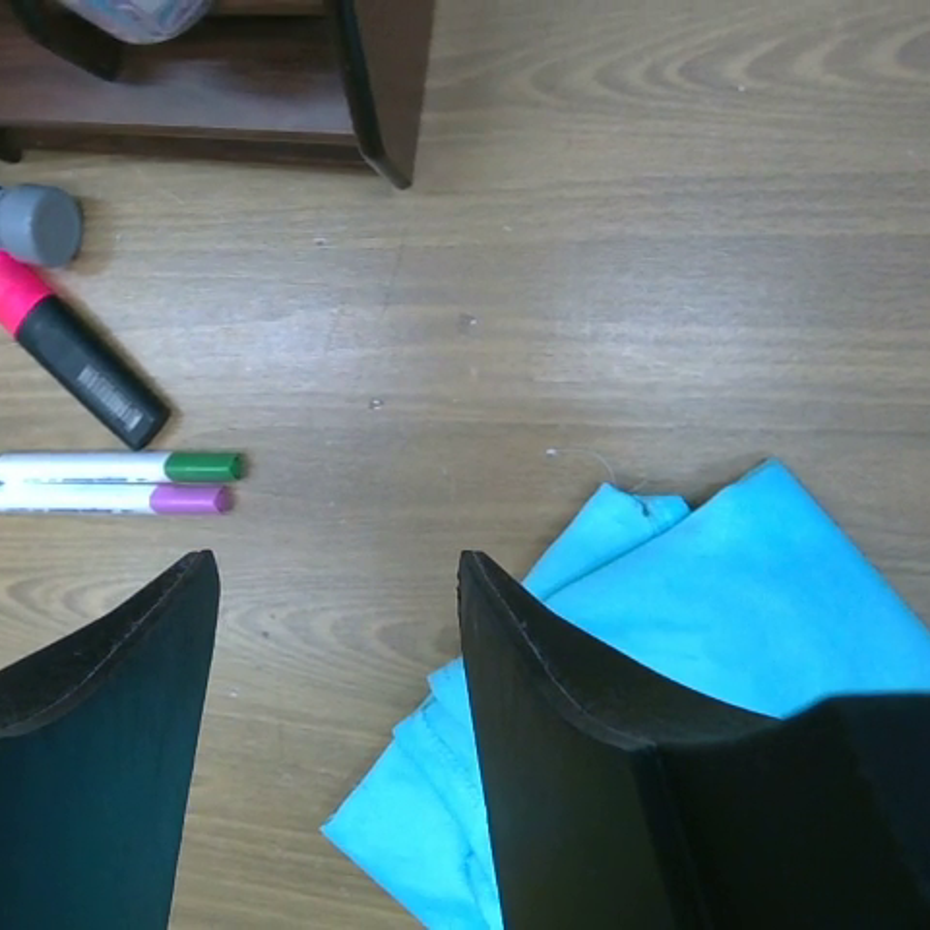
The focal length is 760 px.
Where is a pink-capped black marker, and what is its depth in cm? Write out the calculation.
Location: (4, 285)
Edges: (46, 370), (88, 329)
Apparent span = √((88 − 46)² + (370 − 329)²) = 59 px
True span ≈ 2.5 cm
Depth = focal length × true span ÷ apparent span = 760 × 2.5 ÷ 59 = 32.2 cm
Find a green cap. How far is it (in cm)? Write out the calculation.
Location: (186, 465)
Edges: (165, 466), (242, 469)
Apparent span = √((242 − 165)² + (469 − 466)²) = 77 px
True span ≈ 3.3 cm
Depth = focal length × true span ÷ apparent span = 760 × 3.3 ÷ 77 = 32.6 cm
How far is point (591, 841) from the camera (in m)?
0.062
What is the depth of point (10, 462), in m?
0.339
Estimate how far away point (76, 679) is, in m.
0.086
